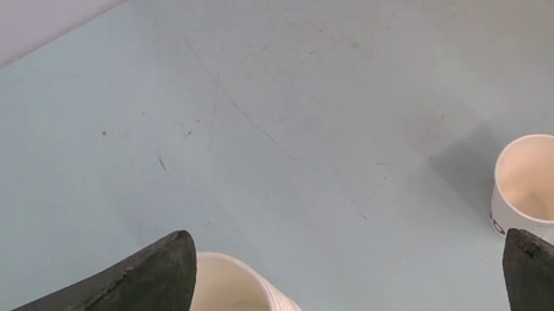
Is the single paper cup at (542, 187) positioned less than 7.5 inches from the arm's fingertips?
no
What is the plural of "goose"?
Geese
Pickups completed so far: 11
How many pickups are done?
11 pickups have been completed.
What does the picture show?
Two pale cups stand on a scuffed light grey-blue surface, with dark gripper fingers at the lower edges.
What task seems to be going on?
Probably picking up or moving cups
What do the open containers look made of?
Paper or thin plastic
